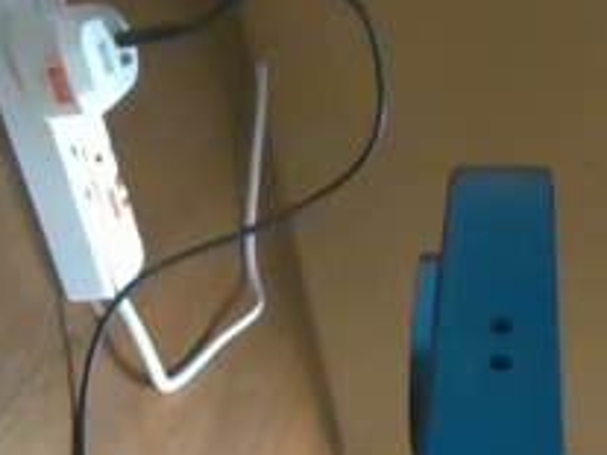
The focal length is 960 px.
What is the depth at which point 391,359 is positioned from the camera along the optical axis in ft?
3.255

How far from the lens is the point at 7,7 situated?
1.628 ft

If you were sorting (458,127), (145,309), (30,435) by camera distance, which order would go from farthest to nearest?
(458,127) → (145,309) → (30,435)

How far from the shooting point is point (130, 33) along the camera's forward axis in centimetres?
52.8

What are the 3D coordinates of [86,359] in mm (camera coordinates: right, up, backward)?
(-118, -75, -558)

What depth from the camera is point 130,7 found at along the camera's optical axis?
0.678 m

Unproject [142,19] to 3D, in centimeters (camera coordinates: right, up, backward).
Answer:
(-10.3, 13.7, -69.0)

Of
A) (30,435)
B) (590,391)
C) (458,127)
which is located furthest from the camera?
(590,391)

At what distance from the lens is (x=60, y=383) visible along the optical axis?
1.734ft

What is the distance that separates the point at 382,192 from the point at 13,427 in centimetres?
50.6

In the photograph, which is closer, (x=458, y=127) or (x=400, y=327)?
(x=458, y=127)

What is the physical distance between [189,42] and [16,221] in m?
0.289

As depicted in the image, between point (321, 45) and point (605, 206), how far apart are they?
29.7 centimetres

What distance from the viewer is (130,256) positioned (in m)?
0.573

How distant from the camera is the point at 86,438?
546 millimetres

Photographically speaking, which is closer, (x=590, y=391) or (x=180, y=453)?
(x=180, y=453)

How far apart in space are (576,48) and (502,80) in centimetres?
7.0

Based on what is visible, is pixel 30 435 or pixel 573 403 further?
pixel 573 403

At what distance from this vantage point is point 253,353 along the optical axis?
81.6 centimetres

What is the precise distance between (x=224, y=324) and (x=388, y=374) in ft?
0.966

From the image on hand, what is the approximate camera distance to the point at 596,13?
2.647 ft

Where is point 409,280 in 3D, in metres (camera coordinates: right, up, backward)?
(0.107, -0.053, -0.952)

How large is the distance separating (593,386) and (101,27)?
640mm
